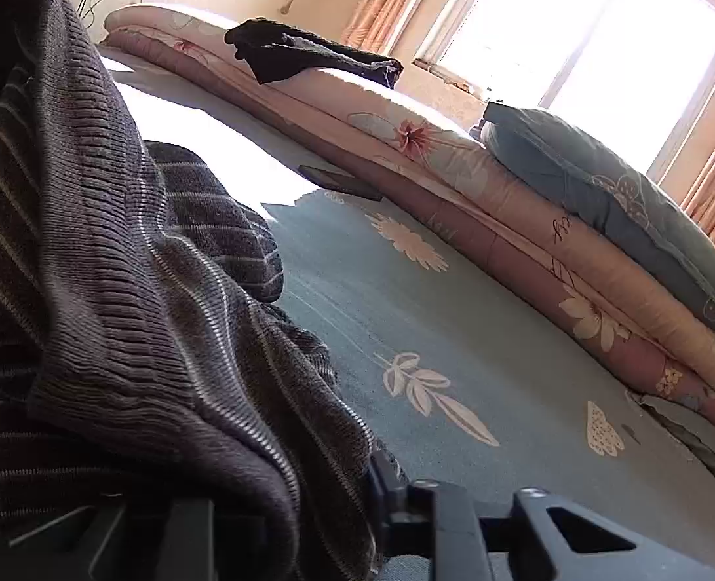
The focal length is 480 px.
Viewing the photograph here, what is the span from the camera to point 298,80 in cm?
98.9

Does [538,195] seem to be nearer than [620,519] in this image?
No

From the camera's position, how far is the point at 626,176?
80.2 cm

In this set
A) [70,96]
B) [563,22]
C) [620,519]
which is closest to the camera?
[70,96]

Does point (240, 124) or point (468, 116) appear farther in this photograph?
point (468, 116)

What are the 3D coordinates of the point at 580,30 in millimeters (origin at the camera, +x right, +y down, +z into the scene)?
(1209, -1429, 2169)

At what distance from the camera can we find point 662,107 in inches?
80.50

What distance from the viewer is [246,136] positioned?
832 millimetres

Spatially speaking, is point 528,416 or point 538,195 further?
point 538,195

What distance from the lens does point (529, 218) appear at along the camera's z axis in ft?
2.835

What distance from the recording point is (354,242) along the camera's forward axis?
2.024 ft

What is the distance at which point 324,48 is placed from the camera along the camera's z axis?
1.011 meters

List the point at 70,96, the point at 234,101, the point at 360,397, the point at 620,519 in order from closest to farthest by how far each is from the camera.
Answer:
the point at 70,96
the point at 360,397
the point at 620,519
the point at 234,101

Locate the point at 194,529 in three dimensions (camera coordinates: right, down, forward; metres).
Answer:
(-0.026, 0.038, 0.068)

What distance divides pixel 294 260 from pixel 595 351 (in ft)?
2.085

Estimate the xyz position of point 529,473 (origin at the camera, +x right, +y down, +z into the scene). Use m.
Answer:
(0.145, 0.148, 0.369)

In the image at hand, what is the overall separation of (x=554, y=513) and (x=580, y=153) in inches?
33.96

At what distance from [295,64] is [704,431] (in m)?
1.108

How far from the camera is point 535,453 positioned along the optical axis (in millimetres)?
405

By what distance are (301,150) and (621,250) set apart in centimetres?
65.3

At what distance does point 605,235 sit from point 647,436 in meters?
0.387

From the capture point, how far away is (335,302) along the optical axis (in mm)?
448

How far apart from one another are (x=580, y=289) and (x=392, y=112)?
0.499 m
